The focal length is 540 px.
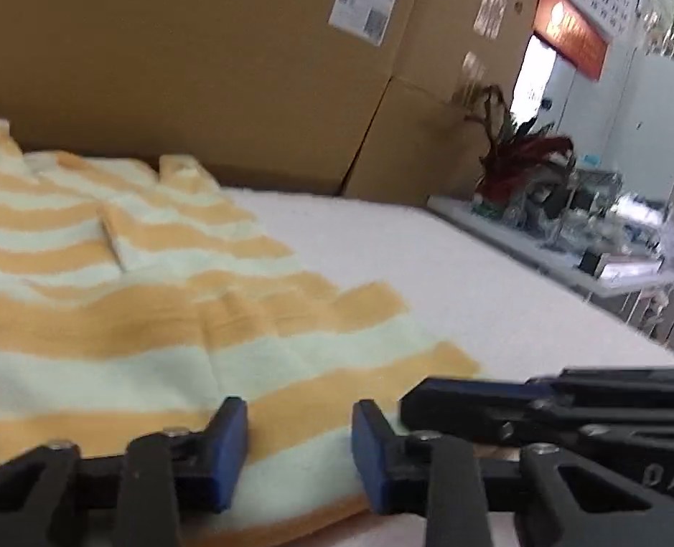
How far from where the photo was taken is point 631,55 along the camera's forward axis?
1081 millimetres

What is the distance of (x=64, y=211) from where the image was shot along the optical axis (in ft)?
0.919

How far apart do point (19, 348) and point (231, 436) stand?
8.6 cm

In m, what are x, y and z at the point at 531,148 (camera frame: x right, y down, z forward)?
(0.266, -0.170, 0.686)

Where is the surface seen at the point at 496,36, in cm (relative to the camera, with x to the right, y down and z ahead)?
(23.3, -34.0, 69.9)

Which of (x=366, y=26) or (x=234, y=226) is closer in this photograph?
(x=234, y=226)

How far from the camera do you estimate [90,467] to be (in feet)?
0.292

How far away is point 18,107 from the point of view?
0.355 m

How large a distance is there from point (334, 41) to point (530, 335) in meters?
0.348

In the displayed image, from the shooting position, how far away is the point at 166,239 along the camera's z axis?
28.0cm

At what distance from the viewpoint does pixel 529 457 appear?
9.2cm

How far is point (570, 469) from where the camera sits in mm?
85

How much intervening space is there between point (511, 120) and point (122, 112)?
56.9cm

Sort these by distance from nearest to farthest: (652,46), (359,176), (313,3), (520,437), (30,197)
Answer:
(520,437) → (30,197) → (313,3) → (359,176) → (652,46)

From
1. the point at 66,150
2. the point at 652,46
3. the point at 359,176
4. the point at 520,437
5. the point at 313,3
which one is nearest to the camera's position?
the point at 520,437

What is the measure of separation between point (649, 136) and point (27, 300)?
128.5 centimetres

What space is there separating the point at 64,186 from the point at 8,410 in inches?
9.65

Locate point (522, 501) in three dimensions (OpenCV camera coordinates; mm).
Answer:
(34, 41, 86)

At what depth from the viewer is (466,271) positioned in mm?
463

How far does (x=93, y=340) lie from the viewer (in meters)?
0.171

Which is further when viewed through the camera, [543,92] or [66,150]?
[543,92]

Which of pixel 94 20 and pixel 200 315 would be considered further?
pixel 94 20

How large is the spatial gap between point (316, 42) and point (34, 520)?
1.696ft
